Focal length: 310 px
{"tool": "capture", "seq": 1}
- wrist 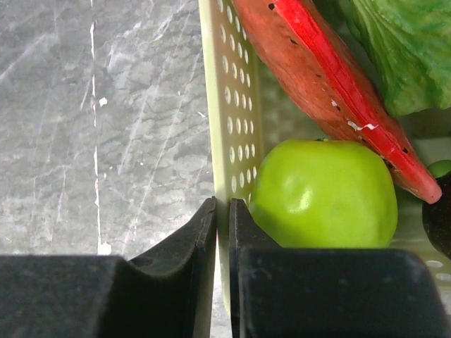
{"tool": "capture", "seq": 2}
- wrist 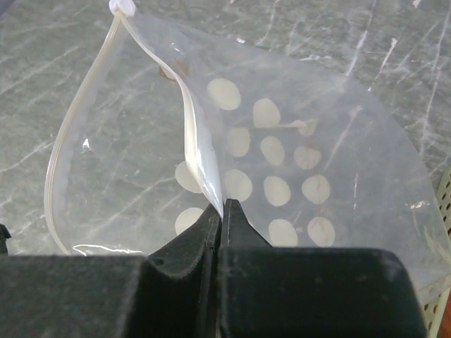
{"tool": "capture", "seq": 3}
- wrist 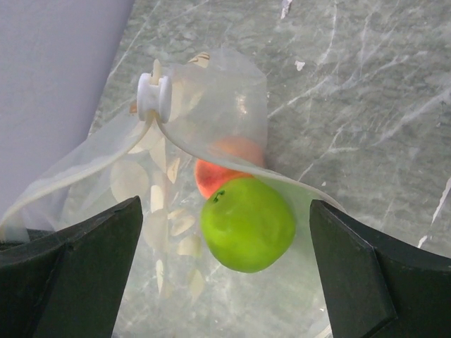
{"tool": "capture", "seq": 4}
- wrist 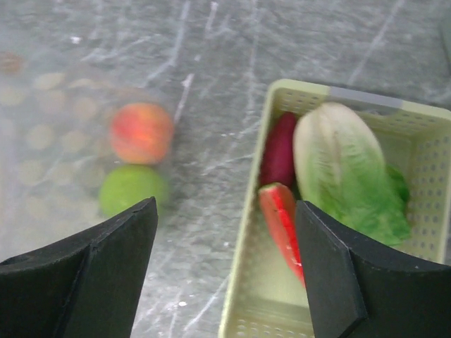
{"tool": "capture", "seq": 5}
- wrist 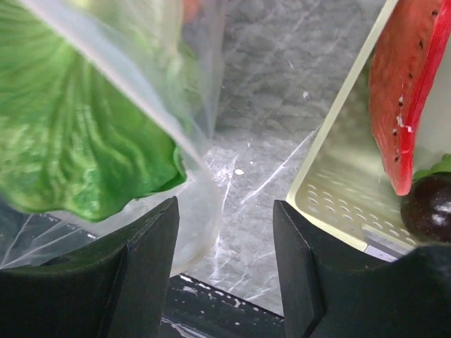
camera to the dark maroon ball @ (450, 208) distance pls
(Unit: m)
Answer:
0.213
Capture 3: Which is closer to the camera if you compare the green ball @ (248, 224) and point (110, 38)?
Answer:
green ball @ (248, 224)
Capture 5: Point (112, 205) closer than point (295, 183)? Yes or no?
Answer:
yes
